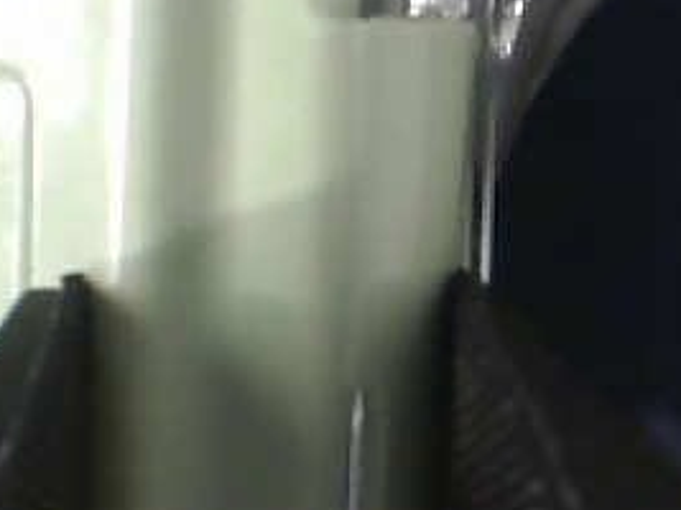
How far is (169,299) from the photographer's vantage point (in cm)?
10.8

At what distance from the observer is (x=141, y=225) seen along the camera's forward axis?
10.7 cm

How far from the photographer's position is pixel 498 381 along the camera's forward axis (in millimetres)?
98

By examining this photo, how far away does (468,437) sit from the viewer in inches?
4.03

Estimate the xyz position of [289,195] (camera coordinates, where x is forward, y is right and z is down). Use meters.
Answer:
(0.102, -0.004, -0.005)

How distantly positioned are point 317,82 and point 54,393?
0.03 m

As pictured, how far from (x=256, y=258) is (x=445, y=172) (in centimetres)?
1.8

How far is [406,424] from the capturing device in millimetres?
109

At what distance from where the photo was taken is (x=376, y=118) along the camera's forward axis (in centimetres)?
10.2

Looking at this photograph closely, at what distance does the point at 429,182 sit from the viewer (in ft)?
0.35

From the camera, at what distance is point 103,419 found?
0.365ft

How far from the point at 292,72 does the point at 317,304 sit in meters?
0.02

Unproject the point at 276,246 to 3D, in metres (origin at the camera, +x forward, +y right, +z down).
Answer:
(0.103, -0.005, -0.001)

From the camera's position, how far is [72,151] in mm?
114

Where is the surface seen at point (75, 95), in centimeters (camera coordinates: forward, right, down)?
(11.3, -2.4, -1.5)

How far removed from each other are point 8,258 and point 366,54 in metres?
0.04
